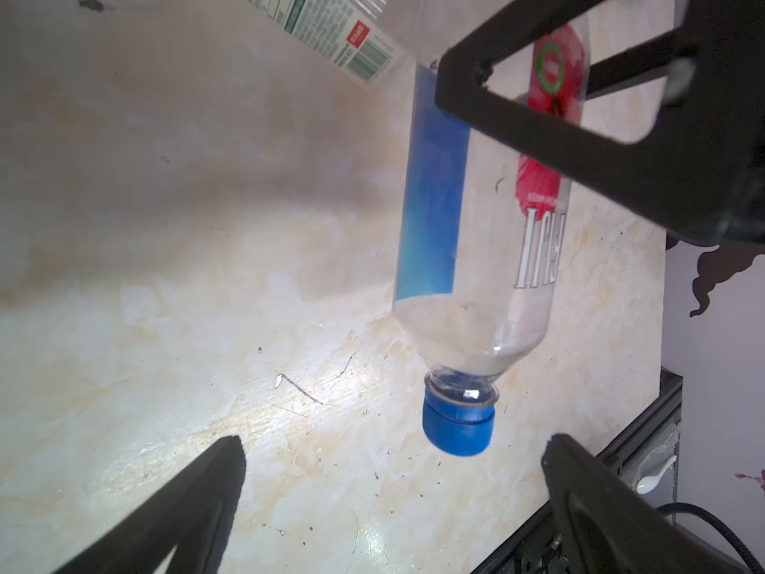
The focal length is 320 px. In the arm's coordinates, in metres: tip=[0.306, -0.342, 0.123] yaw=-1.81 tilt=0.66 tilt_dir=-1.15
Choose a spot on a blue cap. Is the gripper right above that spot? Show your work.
Blue cap: pixel (458, 422)
Spot straight below the gripper: (290, 352)
Error right in the image ≈ 0.037 m
Error up in the image ≈ -0.004 m
Image right, in the arm's axes = (cos(yaw), sin(yaw)) = (cos(-1.81), sin(-1.81)) = (-0.237, -0.972)
Image up, in the arm's axes = (-sin(yaw), cos(yaw)) = (0.972, -0.237)
Move = error right * image right + error up * image up = 0.037 * (-0.237, -0.972) + (-0.004) * (0.972, -0.237) = (-0.013, -0.035) m
Goal = tip + move = (0.306, -0.342) + (-0.013, -0.035) = (0.293, -0.377) m
Length of the move = sqrt((-0.013)^2 + (-0.035)^2) = 0.037 m
Lined up (within 0.02 m)? 0.037 >= 0.02, so no
